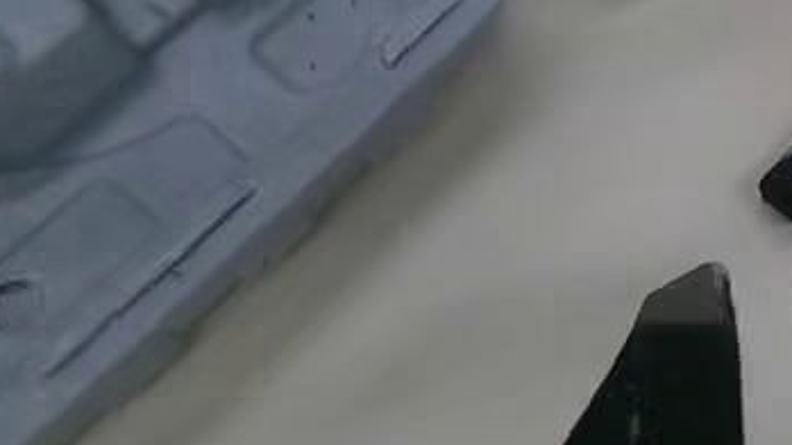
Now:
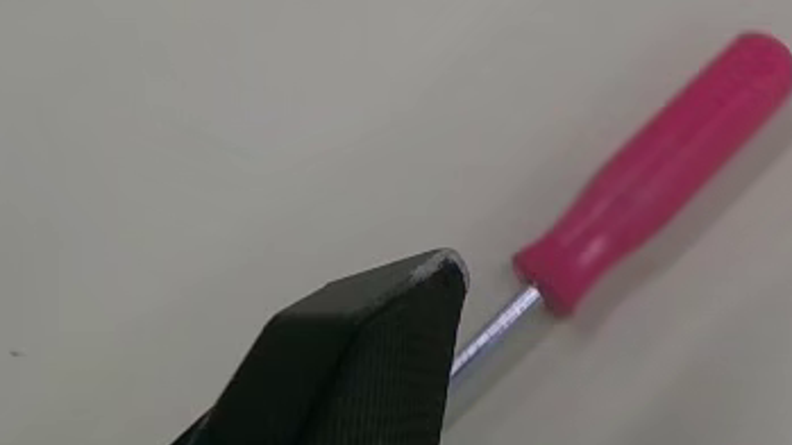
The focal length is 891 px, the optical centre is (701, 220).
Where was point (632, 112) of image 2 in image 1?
out of view
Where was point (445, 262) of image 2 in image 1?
on the gripper
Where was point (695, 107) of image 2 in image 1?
out of view
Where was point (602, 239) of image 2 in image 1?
out of view
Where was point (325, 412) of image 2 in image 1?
on the gripper
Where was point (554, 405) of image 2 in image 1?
out of view
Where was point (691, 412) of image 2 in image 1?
out of view
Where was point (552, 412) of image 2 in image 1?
out of view
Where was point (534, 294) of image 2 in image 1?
out of view
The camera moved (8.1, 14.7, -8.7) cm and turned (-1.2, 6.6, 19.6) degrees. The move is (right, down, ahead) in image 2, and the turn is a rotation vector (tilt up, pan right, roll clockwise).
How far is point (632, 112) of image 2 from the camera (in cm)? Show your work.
In image 1: out of view, so can't triangulate
Estimated depth ≈ 22.3 cm
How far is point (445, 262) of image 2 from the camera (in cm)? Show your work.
In image 1: it moves with the camera, so can't triangulate
Estimated depth ≈ 9.8 cm
